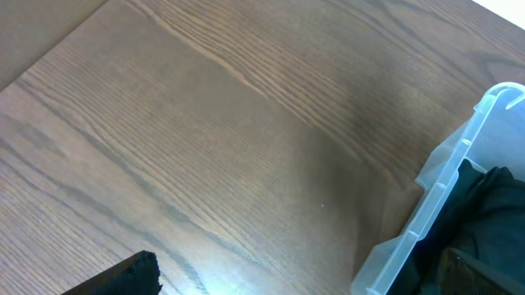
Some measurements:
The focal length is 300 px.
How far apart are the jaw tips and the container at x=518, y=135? 34.0 cm
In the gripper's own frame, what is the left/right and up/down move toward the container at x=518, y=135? 24.8 cm right / 4.2 cm down
